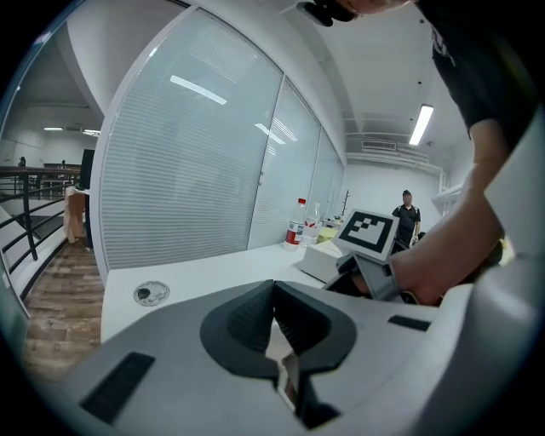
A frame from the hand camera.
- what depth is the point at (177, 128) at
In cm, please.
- ~55.7 cm
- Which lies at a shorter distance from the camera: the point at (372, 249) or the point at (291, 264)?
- The point at (372, 249)
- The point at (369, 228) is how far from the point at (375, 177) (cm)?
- ~433.8 cm
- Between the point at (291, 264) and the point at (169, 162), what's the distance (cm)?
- ~82.9 cm
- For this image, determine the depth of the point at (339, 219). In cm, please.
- ~268.7 cm
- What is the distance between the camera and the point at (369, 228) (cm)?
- ~13.1 cm
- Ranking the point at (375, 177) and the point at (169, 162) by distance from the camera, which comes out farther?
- The point at (375, 177)
